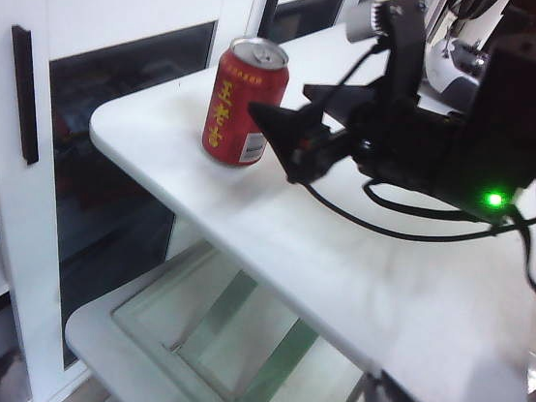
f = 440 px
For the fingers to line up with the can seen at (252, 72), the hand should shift 20 mm to the right.
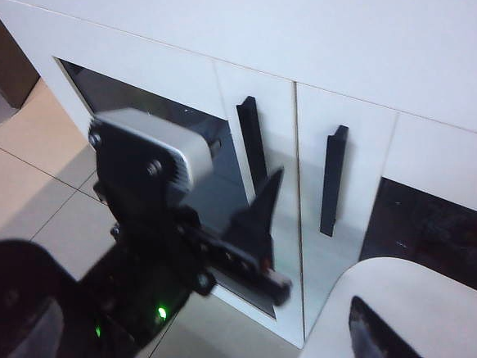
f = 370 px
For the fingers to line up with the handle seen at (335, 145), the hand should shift 75 mm to the right.
